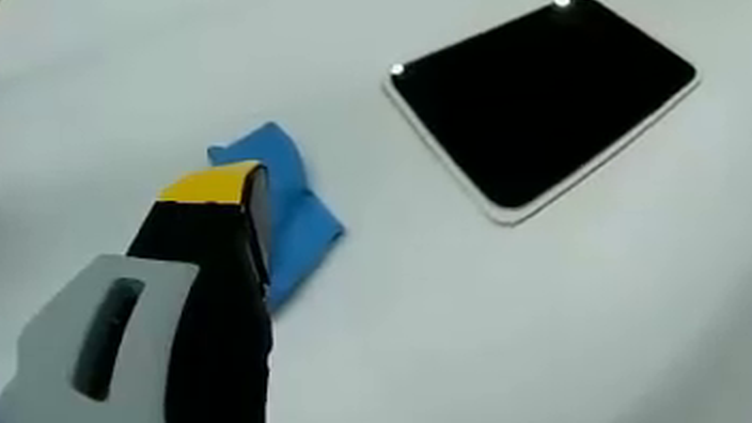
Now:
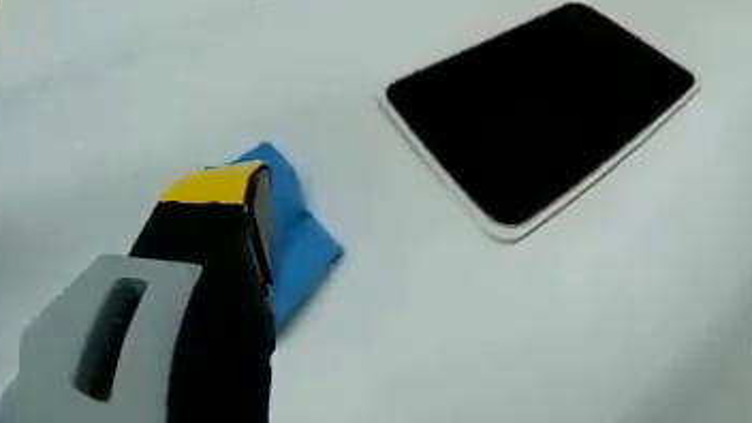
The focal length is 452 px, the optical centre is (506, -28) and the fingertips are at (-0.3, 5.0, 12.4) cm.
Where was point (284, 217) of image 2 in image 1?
[285, 199]
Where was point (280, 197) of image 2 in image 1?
[280, 185]
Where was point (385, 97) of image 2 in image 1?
[390, 82]
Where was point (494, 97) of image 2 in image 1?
[498, 84]
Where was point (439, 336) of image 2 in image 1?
[438, 318]
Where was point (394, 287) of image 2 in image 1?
[395, 267]
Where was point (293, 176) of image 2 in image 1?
[297, 156]
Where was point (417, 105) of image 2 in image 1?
[422, 91]
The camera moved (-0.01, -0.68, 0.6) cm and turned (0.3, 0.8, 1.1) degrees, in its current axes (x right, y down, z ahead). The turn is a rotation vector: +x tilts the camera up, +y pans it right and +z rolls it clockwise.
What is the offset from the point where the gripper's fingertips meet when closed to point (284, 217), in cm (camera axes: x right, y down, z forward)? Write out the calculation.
In image 1: (285, 199)
Lens distortion: too large to triangulate
Depth by eye ≈ 22.3 cm
Right of the camera ≈ -13.6 cm
Down from the camera ≈ 15.1 cm
Offset = (right, down, depth) − fingertips = (-13.6, 15.1, 22.3) − (-0.3, 5.0, 12.4) = (-13.3, 10.1, 9.9) cm
If I closed now, would that point be between the fingertips? no
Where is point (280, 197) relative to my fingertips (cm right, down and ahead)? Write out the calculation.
In image 1: (280, 185)
Lens distortion: too large to triangulate
Depth by eye ≈ 23.1 cm
Right of the camera ≈ -14.1 cm
Down from the camera ≈ 14.1 cm
Offset = (right, down, depth) − fingertips = (-14.1, 14.1, 23.1) − (-0.3, 5.0, 12.4) = (-13.8, 9.1, 10.7) cm
If I closed now, would that point be between the fingertips? no
